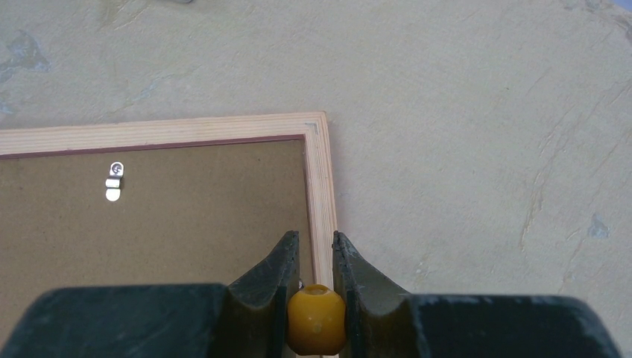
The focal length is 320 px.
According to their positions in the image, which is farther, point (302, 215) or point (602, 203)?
point (602, 203)

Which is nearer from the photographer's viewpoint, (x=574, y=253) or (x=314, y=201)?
(x=314, y=201)

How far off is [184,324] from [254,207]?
17.7 cm

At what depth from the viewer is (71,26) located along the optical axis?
22.0cm

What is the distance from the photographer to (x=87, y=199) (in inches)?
7.76

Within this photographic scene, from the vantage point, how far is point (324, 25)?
0.773ft

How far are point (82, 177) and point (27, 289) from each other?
0.070 metres

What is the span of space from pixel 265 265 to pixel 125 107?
180 millimetres

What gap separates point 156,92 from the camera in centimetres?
21.8

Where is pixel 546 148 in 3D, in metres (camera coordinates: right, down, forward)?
(0.167, -0.026, 0.237)

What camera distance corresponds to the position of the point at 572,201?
23.4 cm

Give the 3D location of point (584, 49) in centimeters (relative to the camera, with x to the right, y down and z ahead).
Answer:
(20.7, -10.5, 25.2)

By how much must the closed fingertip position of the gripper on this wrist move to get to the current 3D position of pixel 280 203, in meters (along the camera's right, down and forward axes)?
(-0.025, -0.014, 0.060)

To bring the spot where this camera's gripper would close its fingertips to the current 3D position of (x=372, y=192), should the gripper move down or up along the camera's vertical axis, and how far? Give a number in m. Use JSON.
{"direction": "up", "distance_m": 0.020}

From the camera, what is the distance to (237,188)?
207mm

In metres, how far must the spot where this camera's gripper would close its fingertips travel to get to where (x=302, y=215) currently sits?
0.061

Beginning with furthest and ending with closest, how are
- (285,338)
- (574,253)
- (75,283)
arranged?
(574,253), (75,283), (285,338)

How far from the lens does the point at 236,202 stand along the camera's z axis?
206 millimetres

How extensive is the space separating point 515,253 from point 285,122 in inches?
7.21

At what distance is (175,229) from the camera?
19.9 centimetres

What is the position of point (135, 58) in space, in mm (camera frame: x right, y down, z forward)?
(-129, -86, 220)

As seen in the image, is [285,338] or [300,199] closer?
[285,338]

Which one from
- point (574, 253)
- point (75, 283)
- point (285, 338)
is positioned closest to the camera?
point (285, 338)

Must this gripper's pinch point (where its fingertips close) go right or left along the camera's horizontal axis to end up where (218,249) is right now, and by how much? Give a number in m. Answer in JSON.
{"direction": "left", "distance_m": 0.062}

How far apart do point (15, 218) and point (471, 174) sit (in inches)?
11.58

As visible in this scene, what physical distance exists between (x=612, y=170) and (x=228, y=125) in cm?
28.2

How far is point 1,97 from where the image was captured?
0.687ft
